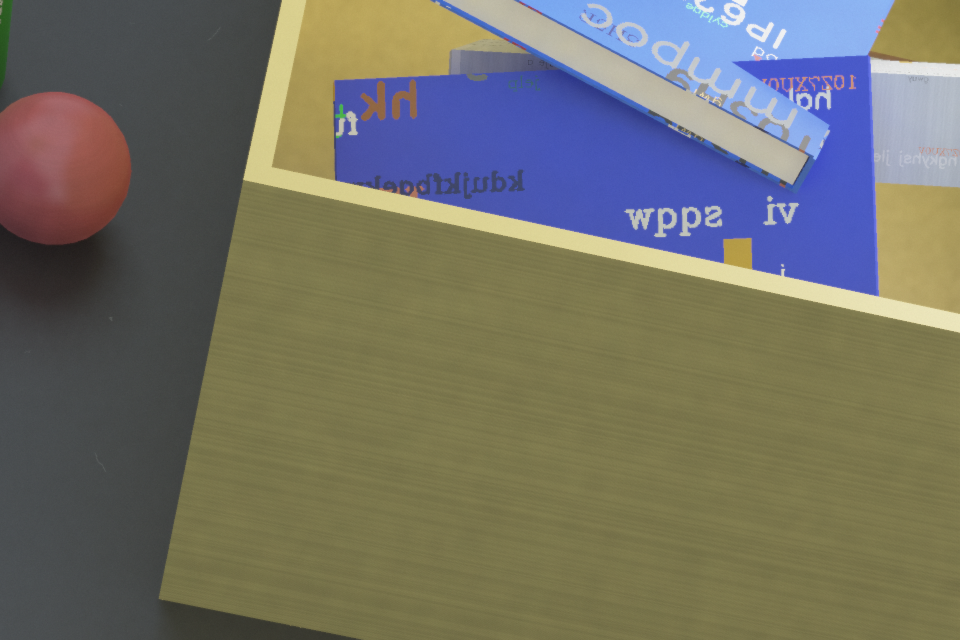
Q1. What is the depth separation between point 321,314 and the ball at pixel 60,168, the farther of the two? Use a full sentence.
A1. The extra depth of the ball at pixel 60,168 over point 321,314 is 17cm.

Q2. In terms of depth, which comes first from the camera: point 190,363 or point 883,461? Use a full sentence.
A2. The nearer to the camera, of point 190,363 and point 883,461, is point 883,461.

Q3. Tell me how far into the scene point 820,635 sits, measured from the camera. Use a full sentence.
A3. Relative to the camera, point 820,635 sits at a depth of 94cm.

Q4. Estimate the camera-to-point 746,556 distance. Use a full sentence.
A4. The z-distance from the camera to point 746,556 is 91cm.

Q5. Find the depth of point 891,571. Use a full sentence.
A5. The estimated depth of point 891,571 from the camera is 90cm.

